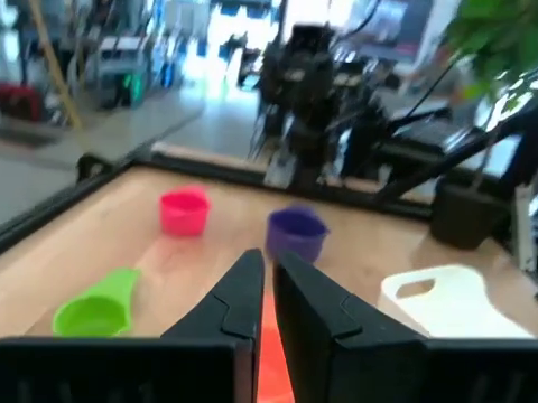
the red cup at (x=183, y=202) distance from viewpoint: 57 cm.
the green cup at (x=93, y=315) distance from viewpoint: 35 cm.
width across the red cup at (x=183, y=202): 7 cm.
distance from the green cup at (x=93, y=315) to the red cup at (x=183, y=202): 25 cm.
